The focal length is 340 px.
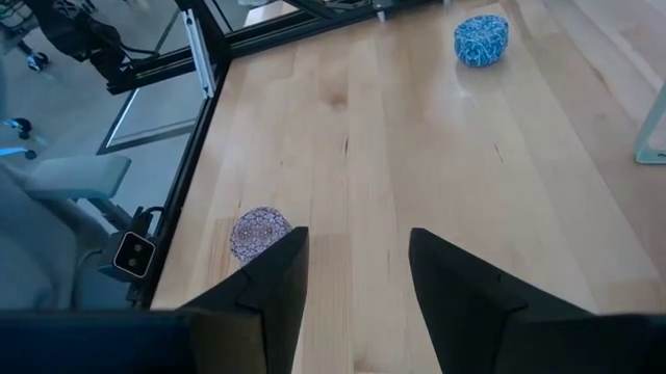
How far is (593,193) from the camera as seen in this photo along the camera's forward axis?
0.969 ft

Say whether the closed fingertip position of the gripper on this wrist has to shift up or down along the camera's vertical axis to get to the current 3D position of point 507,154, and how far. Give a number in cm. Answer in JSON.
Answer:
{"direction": "up", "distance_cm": 4.9}

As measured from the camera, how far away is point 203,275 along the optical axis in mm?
376

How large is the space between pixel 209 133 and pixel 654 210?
0.537 m

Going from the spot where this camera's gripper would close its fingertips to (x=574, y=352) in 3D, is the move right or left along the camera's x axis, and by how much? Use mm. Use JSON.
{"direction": "right", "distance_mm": 22}

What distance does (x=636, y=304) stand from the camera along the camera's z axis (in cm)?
24.1

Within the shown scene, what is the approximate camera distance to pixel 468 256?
84 mm

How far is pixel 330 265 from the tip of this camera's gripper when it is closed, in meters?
0.234

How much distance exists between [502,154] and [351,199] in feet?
0.538

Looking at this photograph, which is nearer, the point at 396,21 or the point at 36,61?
the point at 396,21

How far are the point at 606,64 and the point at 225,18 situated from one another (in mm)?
618

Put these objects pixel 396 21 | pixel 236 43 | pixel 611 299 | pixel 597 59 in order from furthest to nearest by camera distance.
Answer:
pixel 236 43 → pixel 396 21 → pixel 597 59 → pixel 611 299

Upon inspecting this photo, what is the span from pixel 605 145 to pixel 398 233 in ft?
0.697

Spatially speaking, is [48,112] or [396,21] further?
[48,112]

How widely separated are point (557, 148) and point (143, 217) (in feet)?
1.550

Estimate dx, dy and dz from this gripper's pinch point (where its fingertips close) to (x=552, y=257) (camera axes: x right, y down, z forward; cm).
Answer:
(17.1, 4.1, 16.7)

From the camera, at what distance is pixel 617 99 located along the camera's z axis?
1.123ft

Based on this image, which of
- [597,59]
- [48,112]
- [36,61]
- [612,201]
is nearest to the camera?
[612,201]

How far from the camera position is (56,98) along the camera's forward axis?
3.122 metres

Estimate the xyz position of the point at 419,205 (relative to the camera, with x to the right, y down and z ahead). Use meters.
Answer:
(0.090, 0.021, 0.343)

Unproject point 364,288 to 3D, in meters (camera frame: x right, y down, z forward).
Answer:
(0.031, 0.096, 0.311)

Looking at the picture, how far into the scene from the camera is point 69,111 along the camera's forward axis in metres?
2.863

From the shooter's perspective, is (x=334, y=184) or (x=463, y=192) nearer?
(x=463, y=192)

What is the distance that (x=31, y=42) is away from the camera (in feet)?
10.840

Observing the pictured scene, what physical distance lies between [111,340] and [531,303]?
65mm

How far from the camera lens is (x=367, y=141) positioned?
41.7 cm

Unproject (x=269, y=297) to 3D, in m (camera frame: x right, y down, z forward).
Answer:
(-0.012, 0.021, 0.063)
